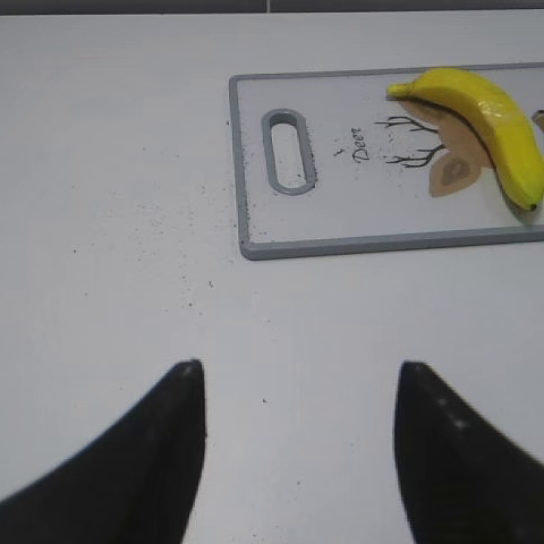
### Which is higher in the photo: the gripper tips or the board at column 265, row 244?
The board at column 265, row 244 is higher in the photo.

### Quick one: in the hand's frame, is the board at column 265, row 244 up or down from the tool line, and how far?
Move 67 millimeters down.

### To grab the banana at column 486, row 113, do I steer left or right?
My answer: right.

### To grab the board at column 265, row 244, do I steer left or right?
My answer: left.

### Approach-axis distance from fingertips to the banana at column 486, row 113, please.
Estimated 374 millimeters.

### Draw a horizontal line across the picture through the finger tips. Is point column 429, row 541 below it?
Yes.

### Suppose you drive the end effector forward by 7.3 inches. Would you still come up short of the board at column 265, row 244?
Yes.

